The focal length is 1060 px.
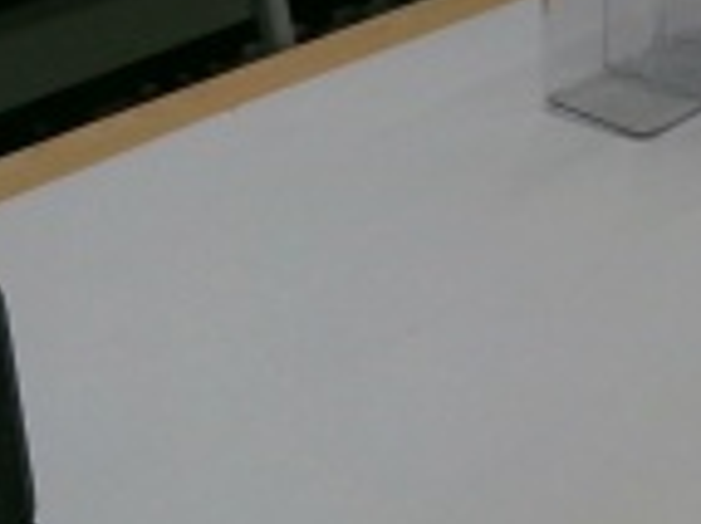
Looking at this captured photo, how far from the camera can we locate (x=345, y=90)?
20.60 inches

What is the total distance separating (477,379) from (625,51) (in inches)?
7.11

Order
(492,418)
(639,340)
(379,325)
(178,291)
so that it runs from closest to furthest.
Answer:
(492,418) < (639,340) < (379,325) < (178,291)

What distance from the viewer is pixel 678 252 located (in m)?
0.352

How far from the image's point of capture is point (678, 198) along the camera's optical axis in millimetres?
383

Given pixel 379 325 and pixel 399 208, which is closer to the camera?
pixel 379 325

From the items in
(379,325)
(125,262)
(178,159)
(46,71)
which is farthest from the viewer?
(46,71)

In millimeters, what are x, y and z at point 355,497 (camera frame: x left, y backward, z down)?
(-1, -274, 62)

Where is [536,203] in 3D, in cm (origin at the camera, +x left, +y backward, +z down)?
(-7.0, -39.7, -2.1)

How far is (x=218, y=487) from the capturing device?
0.287m

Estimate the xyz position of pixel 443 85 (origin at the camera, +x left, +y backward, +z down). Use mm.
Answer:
(-45, -509, -82)

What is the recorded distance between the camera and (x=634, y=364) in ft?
0.990

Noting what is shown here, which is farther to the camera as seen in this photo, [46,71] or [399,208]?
[46,71]

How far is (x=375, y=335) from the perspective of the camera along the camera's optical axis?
33.7 centimetres

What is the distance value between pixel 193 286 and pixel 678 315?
0.168 meters

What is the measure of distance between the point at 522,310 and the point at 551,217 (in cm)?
6.1

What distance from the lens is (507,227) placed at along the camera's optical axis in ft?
1.259

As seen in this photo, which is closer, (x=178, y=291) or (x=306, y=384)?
(x=306, y=384)

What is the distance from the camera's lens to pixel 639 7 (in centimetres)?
41.3

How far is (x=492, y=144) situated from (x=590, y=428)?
0.620 feet

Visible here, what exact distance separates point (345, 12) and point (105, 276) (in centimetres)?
237.9

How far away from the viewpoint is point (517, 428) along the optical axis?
0.938 ft

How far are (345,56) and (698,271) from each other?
1.070 ft
